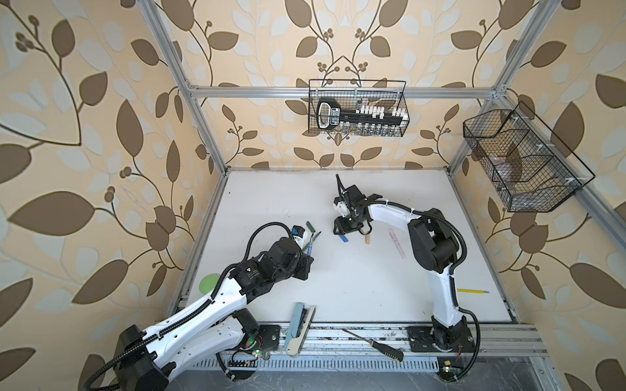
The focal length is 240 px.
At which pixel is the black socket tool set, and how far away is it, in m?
(330, 114), 0.848 m
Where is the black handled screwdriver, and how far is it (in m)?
(397, 355), 0.702 m
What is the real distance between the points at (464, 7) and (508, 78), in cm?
31.3
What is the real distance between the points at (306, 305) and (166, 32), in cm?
102.7
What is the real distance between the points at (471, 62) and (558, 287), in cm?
77.6
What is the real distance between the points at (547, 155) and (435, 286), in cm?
51.1
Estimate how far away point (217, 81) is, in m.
0.922
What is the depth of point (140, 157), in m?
0.709
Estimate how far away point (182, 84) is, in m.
0.897
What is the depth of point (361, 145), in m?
1.142
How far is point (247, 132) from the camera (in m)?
1.094
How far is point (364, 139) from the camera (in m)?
1.129
